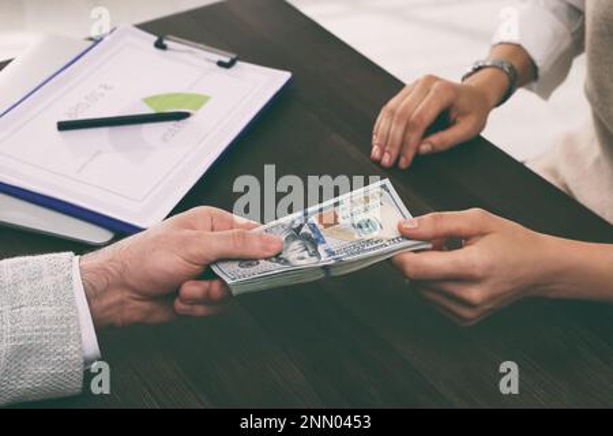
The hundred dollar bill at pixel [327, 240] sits 81.2 centimeters from the camera.
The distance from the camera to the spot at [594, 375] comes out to 76.8 centimeters.
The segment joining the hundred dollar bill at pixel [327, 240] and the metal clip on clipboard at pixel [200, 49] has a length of 29.9 centimeters.
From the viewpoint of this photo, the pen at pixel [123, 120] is 91.1 centimeters away.
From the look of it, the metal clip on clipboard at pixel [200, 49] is 100.4 centimeters from the camera.
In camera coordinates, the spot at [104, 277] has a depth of 80.7 centimeters.
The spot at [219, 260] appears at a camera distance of 80.0 centimeters.
